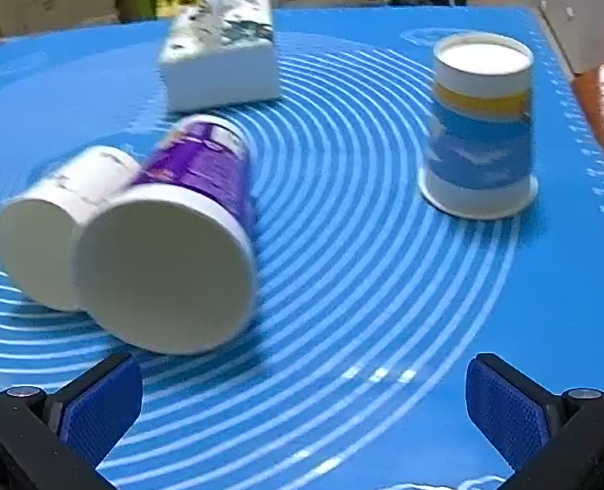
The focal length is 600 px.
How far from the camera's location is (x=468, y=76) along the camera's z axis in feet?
0.916

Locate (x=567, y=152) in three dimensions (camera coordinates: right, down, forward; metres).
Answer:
(0.173, -0.060, 0.363)

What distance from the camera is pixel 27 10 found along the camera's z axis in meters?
1.082

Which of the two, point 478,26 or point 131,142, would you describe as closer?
point 131,142

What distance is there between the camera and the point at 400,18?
58.4 cm

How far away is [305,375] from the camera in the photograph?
0.253 metres

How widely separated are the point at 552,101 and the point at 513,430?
0.373 m

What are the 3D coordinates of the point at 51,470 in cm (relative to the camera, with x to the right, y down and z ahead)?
(-3.3, 2.9, 7.0)

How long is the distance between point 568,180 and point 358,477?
22.7 cm

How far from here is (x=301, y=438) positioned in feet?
0.750

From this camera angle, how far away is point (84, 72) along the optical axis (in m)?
0.571

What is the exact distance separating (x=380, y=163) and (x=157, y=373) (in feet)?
0.640

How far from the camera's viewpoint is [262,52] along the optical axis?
0.435 meters

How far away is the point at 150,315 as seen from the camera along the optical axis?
25.5 cm

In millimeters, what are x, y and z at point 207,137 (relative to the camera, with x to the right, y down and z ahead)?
(-48, -55, 301)

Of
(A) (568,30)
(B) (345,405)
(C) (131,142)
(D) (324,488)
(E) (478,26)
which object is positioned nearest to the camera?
(D) (324,488)

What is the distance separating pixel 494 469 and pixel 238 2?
423mm

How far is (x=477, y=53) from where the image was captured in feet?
0.951

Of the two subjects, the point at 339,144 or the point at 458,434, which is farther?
the point at 339,144

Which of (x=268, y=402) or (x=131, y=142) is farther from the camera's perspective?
(x=131, y=142)

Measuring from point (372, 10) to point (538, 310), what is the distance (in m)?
0.449

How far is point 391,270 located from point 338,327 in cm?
4.6

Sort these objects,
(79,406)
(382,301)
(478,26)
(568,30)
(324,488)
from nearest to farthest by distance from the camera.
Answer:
1. (79,406)
2. (324,488)
3. (382,301)
4. (478,26)
5. (568,30)
